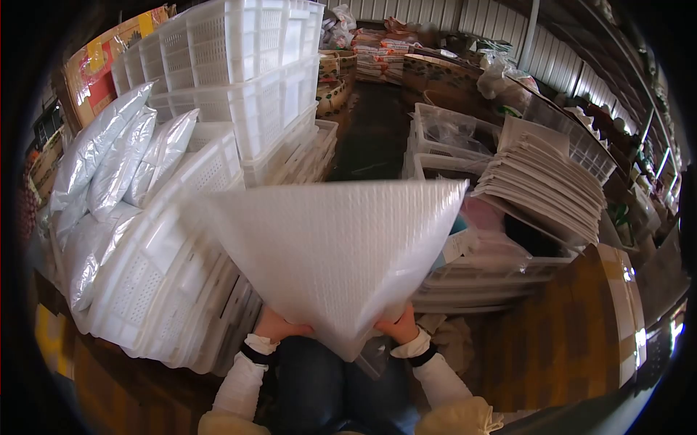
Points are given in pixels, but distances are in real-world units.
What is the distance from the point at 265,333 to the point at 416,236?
0.968 feet

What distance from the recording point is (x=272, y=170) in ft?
1.663

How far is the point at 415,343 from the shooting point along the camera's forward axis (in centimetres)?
35.7

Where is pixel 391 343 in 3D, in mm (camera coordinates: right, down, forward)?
(71, 246, 400)

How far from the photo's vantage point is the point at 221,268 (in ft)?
1.181

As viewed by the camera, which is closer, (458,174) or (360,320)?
(360,320)

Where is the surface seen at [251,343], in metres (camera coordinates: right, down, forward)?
(-0.185, 0.214, 0.321)

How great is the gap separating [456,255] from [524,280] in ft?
0.904

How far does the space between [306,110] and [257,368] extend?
0.674 m

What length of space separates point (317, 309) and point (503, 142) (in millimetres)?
890

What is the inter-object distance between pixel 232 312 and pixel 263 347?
0.500 feet

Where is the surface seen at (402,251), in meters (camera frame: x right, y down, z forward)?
(0.046, 0.029, 0.221)

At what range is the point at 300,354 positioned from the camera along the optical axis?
38.5 cm

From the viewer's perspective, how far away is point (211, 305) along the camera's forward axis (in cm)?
34.6

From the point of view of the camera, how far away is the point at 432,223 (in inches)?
8.60

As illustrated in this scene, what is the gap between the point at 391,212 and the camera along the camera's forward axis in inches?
8.27

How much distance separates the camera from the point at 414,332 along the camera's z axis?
375 millimetres

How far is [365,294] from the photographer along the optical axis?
0.231 meters

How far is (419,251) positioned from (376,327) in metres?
0.174
